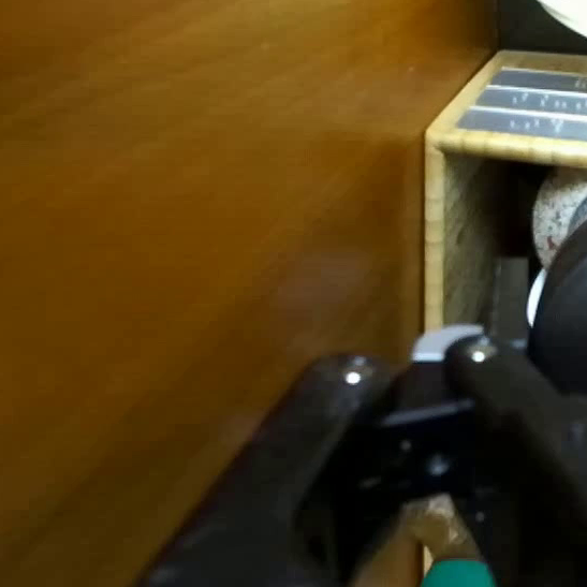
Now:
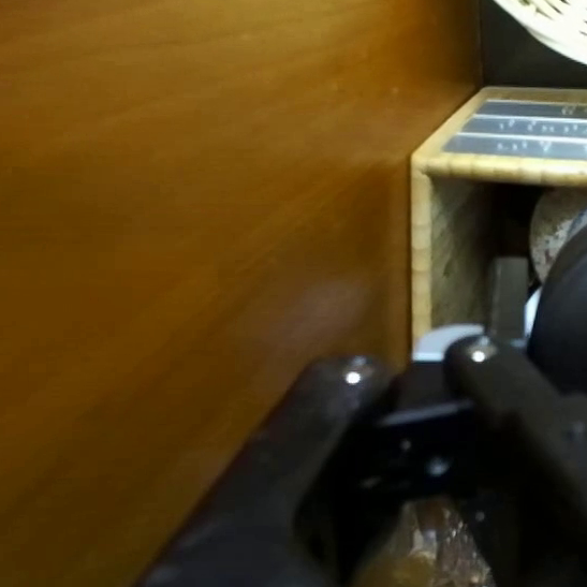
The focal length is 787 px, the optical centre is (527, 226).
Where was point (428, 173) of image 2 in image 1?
[442, 149]
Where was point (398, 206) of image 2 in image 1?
[412, 181]
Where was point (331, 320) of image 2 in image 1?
[347, 298]
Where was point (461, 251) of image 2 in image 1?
[473, 220]
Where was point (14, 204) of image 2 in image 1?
[54, 240]
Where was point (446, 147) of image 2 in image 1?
[460, 123]
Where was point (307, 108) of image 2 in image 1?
[323, 103]
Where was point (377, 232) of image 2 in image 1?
[391, 210]
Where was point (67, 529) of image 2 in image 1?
[110, 516]
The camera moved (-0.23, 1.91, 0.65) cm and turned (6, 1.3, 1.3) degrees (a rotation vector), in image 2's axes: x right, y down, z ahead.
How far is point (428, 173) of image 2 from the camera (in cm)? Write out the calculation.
Match in image 1: (442, 149)
Lens distortion: small
Corrected for the turn = (442, 149) rotated by (-6, -1.3, -1.3) degrees = (424, 234)
Parallax in y = 234 - 173 = 61 px
Pixels from centre = 234 - 226 = 8 px
Depth = (focal length * move down - pixels from centre * move ahead) / parallax = (787 * 1.91 - 8 * 0.65) / 61 = (1503.17 - 5.2) / 61 = 1497.97 / 61 = 24.6 cm
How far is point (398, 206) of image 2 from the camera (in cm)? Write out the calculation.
Match in image 1: (412, 181)
Lens distortion: small
Corrected for the turn = (412, 181) rotated by (-6, -1.3, -1.3) degrees = (394, 266)
Parallax in y = 266 - 206 = 60 px
Pixels from centre = 266 - 226 = 40 px
Depth = (focal length * move down - pixels from centre * move ahead) / parallax = (787 * 1.91 - 40 * 0.65) / 60 = (1503.17 - 26) / 60 = 1477.17 / 60 = 24.6 cm
